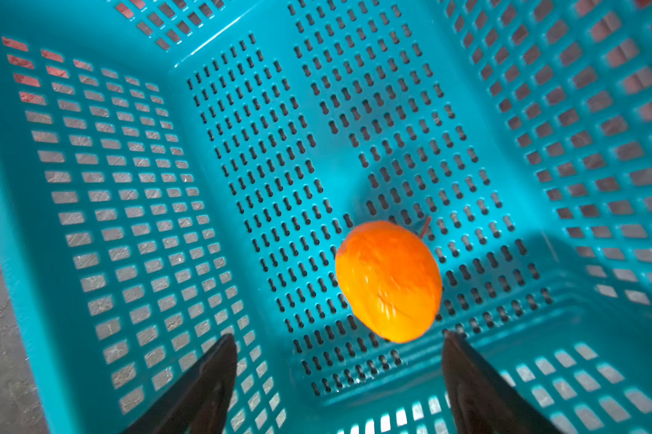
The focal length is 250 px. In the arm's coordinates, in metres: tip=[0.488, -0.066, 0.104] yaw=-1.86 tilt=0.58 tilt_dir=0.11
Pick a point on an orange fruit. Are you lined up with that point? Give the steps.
Orange fruit: at (388, 280)
Going straight down, the gripper lands at: (351, 313)
Error right in the image: about 0.020 m
Error up in the image: about 0.018 m
Image right, in the arm's axes = (cos(yaw), sin(yaw)) = (cos(-1.86), sin(-1.86)) = (-0.285, -0.958)
Image up, in the arm's axes = (-sin(yaw), cos(yaw)) = (0.958, -0.285)
Move = error right * image right + error up * image up = 0.020 * (-0.285, -0.958) + 0.018 * (0.958, -0.285) = (0.012, -0.024) m
New position = tip + move = (0.488, -0.066) + (0.012, -0.024) = (0.500, -0.090) m
Distance to move = sqrt(0.012^2 + (-0.024)^2) = 0.027 m
Lined up (within 0.02 m)? 0.027 >= 0.02, so no
